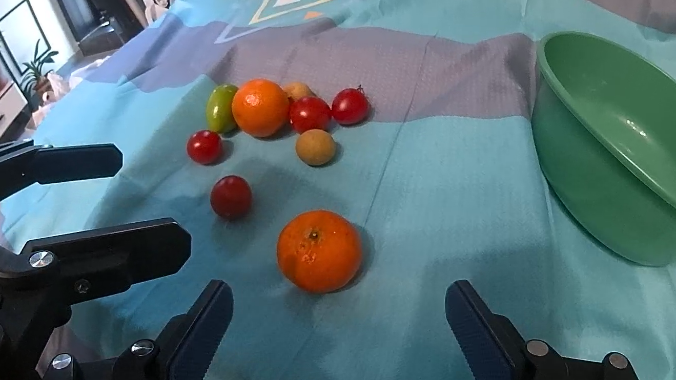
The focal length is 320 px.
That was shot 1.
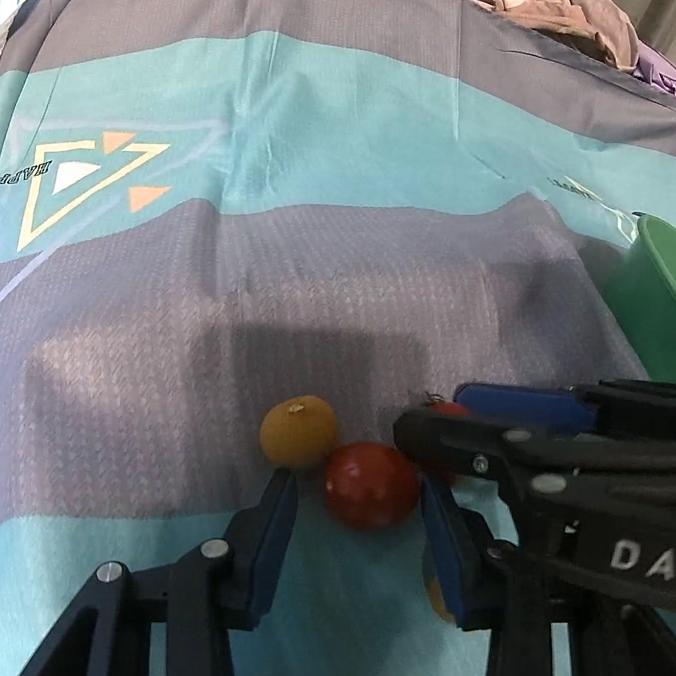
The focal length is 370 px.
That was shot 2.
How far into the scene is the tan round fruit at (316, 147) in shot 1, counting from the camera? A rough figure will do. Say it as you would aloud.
twenty-one centimetres

